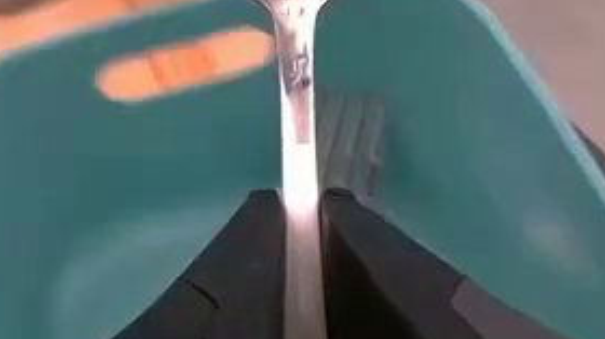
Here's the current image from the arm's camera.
what's the real distance the teal bin near (504, 156) to the spot at (197, 156)
I need it in mm. Looks like 84 mm.
Depth estimate for the teal bin near (504, 156), please. I need it in mm. Maybe 163 mm.
What's the depth of the spot at (55, 154) in this frame? I need it in mm. Somewhere near 177 mm.
